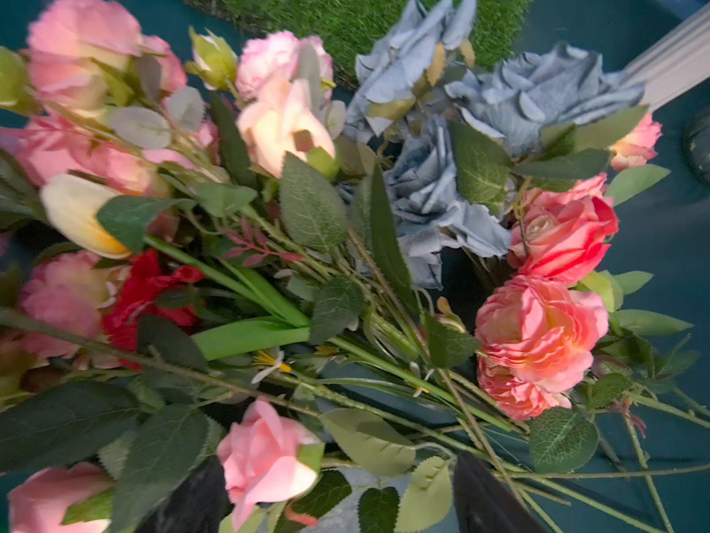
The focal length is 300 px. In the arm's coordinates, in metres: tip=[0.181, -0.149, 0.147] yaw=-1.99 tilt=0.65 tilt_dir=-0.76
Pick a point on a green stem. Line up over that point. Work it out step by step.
Green stem: pixel (688, 400)
Going straight down, the gripper lands at: (297, 392)
Gap right in the picture ≈ 0.408 m
Gap up in the picture ≈ -0.028 m
Picture right, in the arm's axes = (cos(yaw), sin(yaw)) = (cos(-1.99), sin(-1.99)) = (-0.407, -0.913)
Picture up, in the arm's axes = (-sin(yaw), cos(yaw)) = (0.913, -0.407)
Move = gap right × picture right + gap up × picture up = 0.408 × (-0.407, -0.913) + (-0.028) × (0.913, -0.407) = (-0.192, -0.361) m
Goal = tip + move = (0.181, -0.149) + (-0.192, -0.361) = (-0.011, -0.510) m
Length of the move = √((-0.192)² + (-0.361)²) = 0.409 m
Lined up before moving (within 0.02 m)? 0.409 ≥ 0.02, so no
